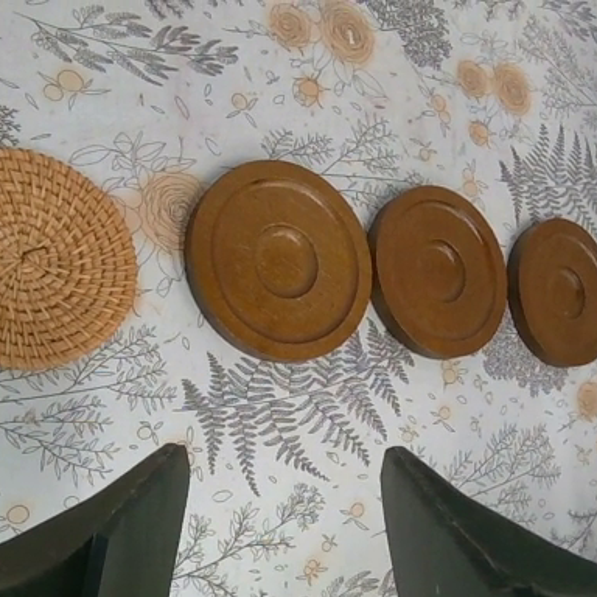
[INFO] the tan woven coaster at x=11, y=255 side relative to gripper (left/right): left
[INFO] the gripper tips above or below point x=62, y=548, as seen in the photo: above
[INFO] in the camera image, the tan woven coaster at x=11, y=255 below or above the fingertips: above
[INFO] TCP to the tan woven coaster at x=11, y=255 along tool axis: 13 centimeters
